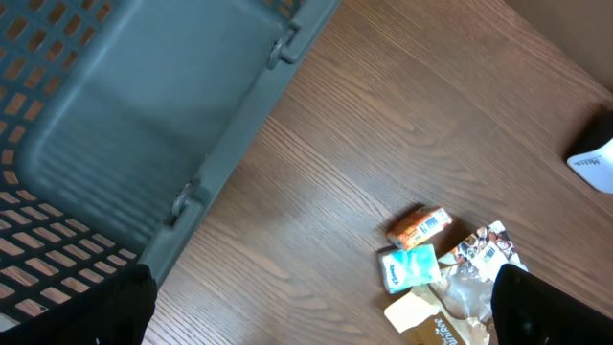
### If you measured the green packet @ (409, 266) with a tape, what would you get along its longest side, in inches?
3 inches

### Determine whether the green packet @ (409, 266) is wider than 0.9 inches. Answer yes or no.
yes

